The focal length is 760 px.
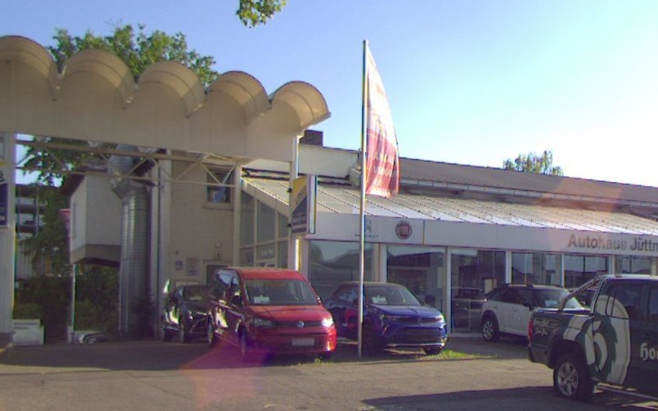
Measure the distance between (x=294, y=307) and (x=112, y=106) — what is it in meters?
7.11

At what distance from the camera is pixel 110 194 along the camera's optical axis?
32479mm

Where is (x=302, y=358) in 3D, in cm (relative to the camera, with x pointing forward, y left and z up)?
(1448, 49, -278)

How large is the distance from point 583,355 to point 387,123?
26.4 ft

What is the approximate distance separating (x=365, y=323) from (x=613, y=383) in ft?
23.4

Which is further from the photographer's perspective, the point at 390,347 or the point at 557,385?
the point at 390,347

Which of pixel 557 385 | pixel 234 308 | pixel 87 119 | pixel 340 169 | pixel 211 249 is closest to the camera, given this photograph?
pixel 557 385

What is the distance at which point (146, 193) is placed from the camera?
29766 mm

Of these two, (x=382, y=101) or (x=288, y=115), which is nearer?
(x=382, y=101)

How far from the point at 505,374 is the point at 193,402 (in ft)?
18.2

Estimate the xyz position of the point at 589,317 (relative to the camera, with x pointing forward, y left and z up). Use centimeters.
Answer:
(1036, -371, -153)

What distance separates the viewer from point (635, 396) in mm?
10675

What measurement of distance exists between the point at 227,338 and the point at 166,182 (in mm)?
9238

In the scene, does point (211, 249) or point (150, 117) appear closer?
point (150, 117)

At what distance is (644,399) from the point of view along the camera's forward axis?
10352 millimetres

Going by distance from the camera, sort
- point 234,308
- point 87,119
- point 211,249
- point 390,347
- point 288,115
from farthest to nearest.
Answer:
point 211,249, point 288,115, point 87,119, point 390,347, point 234,308

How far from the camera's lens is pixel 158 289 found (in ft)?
88.3

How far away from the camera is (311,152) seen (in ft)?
92.2

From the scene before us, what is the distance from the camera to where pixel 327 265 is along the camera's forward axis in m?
27.5

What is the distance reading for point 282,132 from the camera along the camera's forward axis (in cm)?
2030

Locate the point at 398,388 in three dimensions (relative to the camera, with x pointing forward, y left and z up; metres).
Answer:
(10.68, -0.98, -2.52)

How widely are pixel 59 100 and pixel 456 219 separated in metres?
10.6

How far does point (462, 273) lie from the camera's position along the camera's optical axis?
98.5ft
